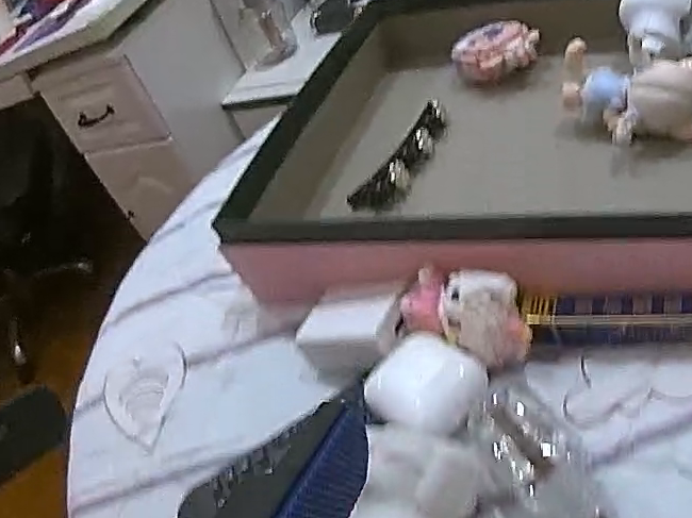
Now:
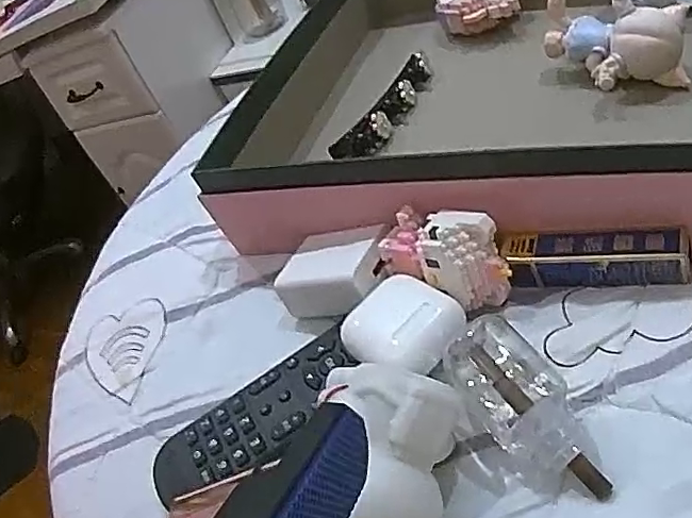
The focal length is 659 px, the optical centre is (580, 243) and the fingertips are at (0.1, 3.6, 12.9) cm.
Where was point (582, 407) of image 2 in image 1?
[602, 467]
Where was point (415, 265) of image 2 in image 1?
[437, 324]
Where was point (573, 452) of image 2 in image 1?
[593, 511]
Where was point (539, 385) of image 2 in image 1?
[559, 445]
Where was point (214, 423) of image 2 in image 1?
[237, 474]
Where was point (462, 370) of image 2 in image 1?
[485, 431]
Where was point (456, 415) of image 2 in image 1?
[479, 475]
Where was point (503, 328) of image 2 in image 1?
[523, 389]
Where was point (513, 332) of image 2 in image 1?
[533, 393]
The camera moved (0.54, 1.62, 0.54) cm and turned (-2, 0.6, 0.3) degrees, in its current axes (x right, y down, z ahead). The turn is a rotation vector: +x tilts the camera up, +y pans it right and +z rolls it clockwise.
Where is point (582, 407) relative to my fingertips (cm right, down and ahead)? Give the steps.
Match in image 1: (602, 467)
Lens distortion: too large to triangulate
Depth by eye ~ 23.9 cm
Right of the camera ~ 0.1 cm
Down from the camera ~ 6.1 cm
Offset = (right, down, depth) - fingertips = (0.1, 6.1, 23.9) - (0.1, 3.6, 12.9) = (0.0, 2.5, 11.0) cm
Between the fingers? no
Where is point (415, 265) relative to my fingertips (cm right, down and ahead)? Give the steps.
Match in image 1: (437, 324)
Lens distortion: small
Corrected for the turn = (437, 324) rotated by (2, -0.6, -0.3) degrees = (431, 302)
Parallax in y = 302 - 265 = 37 px
Pixels from centre = 302 - 243 = 59 px
Depth = (focal length * move down - pixels from centre * move ahead) / parallax = (659 * 1.62 - 59 * 0.54) / 37 = (1067.58 - 31.86) / 37 = 1035.72 / 37 = 28.0 cm
Right of the camera ~ -7.2 cm
Down from the camera ~ 1.0 cm
Offset = (right, down, depth) - fingertips = (-7.2, 1.0, 28.0) - (0.1, 3.6, 12.9) = (-7.3, -2.6, 15.1) cm
Between the fingers? no
